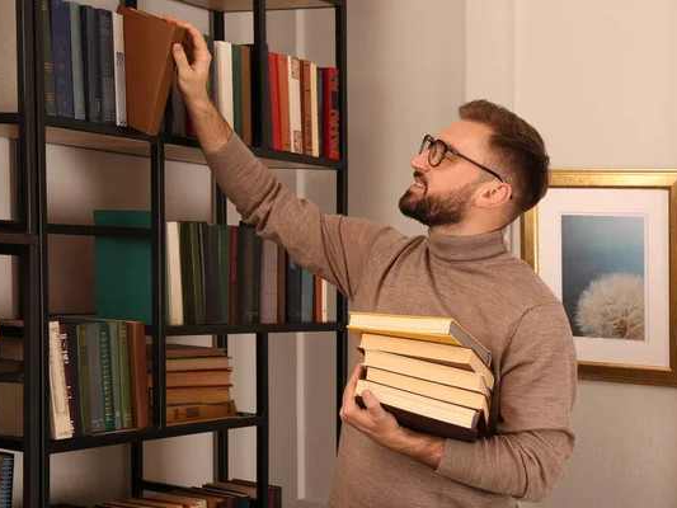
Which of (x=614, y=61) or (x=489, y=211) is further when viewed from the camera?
(x=614, y=61)

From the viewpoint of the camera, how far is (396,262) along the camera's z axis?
2.28m

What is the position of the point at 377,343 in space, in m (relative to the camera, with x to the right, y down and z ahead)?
(0.07, 0.17, 1.94)

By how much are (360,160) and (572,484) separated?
1.31 m

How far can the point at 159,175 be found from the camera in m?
2.47

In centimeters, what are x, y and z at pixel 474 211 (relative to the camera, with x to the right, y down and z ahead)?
(29, -9, 220)

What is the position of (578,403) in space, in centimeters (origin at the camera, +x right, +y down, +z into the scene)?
(76, 47, 327)

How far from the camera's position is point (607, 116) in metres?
3.21

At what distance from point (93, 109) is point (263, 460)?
43.8 inches

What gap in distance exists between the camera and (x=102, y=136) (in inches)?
95.0

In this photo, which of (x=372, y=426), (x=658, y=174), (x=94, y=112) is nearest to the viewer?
(x=372, y=426)

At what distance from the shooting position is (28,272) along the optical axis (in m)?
2.17

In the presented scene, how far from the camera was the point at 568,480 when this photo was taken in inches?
129

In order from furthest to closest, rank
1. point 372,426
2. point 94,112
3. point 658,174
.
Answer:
point 658,174, point 94,112, point 372,426

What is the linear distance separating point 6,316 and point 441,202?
1.19 metres

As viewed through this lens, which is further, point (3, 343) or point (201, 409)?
point (201, 409)

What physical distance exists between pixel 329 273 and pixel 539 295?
0.56m

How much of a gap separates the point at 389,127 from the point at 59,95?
1.53 meters

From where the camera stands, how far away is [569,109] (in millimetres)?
3273

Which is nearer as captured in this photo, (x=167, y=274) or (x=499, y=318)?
(x=499, y=318)

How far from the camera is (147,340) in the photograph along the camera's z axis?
3000 millimetres

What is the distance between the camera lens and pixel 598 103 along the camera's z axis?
127 inches

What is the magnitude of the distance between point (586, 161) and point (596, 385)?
27.7 inches
